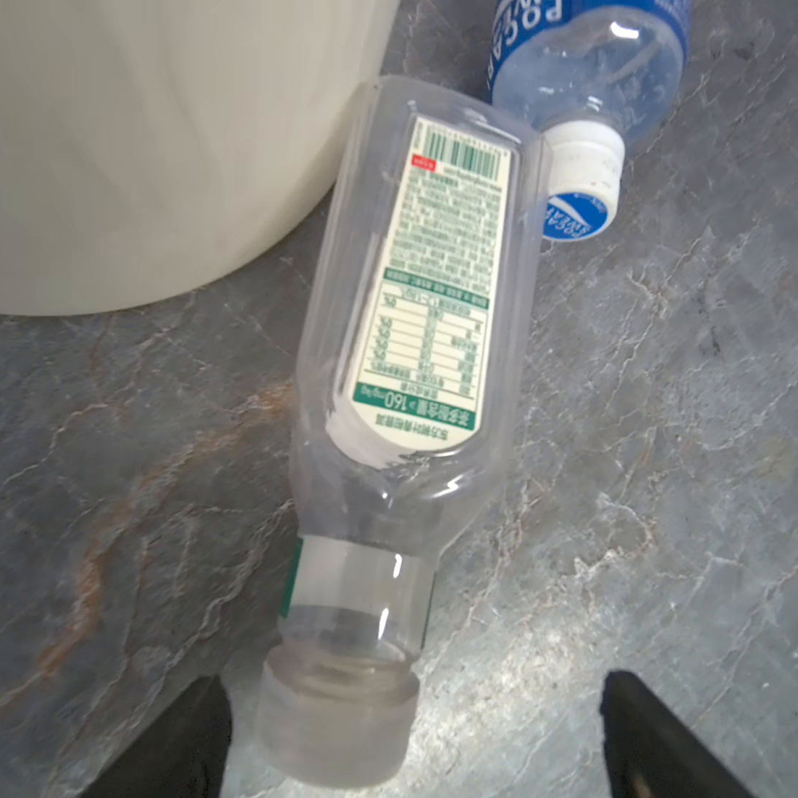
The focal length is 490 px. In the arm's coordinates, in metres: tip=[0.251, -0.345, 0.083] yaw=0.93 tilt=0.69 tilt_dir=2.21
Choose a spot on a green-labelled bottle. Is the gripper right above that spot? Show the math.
Green-labelled bottle: at (402, 361)
Going straight down, the gripper lands at: (379, 676)
Error right in the image ≈ 0.001 m
Error up in the image ≈ 0.067 m
Image right, in the arm's axes = (cos(yaw), sin(yaw)) = (cos(0.93), sin(0.93)) = (0.598, 0.802)
Image up, in the arm's axes = (-sin(yaw), cos(yaw)) = (-0.802, 0.598)
Move = error right · image right + error up · image up = 0.001 · (0.598, 0.802) + 0.067 · (-0.802, 0.598) = (-0.053, 0.041) m
Goal = tip + move = (0.251, -0.345) + (-0.053, 0.041) = (0.198, -0.304) m
Distance to move = √((-0.053)² + 0.041²) = 0.067 m
Lined up (within 0.02 m)? 0.067 ≥ 0.02, so no
